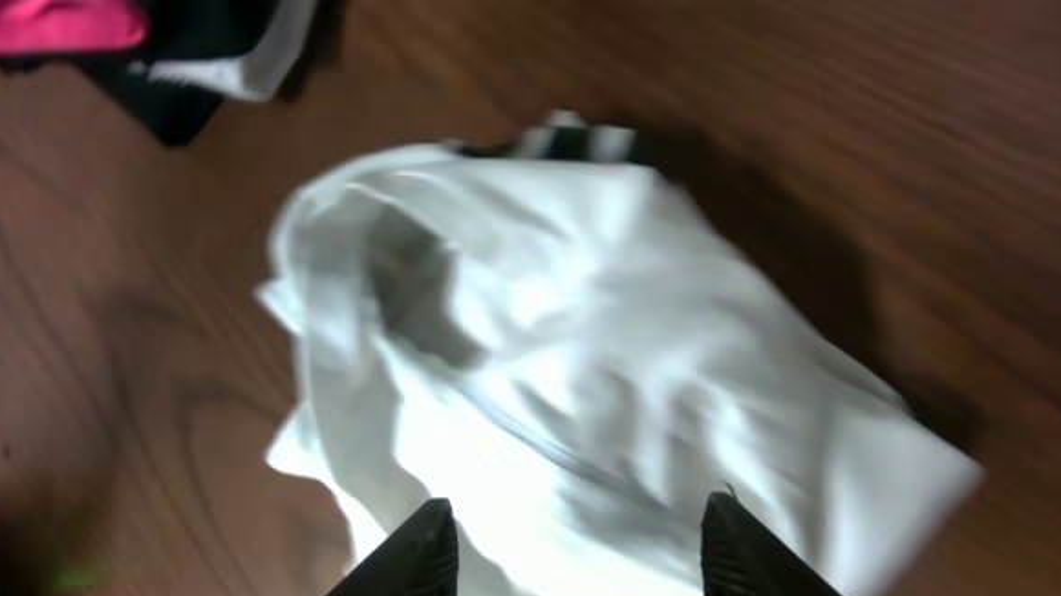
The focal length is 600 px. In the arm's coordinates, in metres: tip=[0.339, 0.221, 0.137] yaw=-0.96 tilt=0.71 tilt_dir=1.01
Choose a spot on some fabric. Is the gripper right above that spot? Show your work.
Fabric: pixel (114, 33)
Going straight down, the gripper lands at: (694, 493)
Error right in the image ≈ -0.257 m
Error up in the image ≈ 0.209 m
Image right, in the arm's axes = (cos(yaw), sin(yaw)) = (cos(-0.96), sin(-0.96)) = (0.574, -0.819)
Image up, in the arm's axes = (-sin(yaw), cos(yaw)) = (0.819, 0.574)
Move = error right * image right + error up * image up = -0.257 * (0.574, -0.819) + 0.209 * (0.819, 0.574) = (0.024, 0.330) m
Goal = tip + move = (0.339, 0.221) + (0.024, 0.330) = (0.363, 0.551) m
Length of the move = sqrt(0.024^2 + 0.330^2) = 0.331 m
Lined up (within 0.02 m)? 0.331 >= 0.02, so no
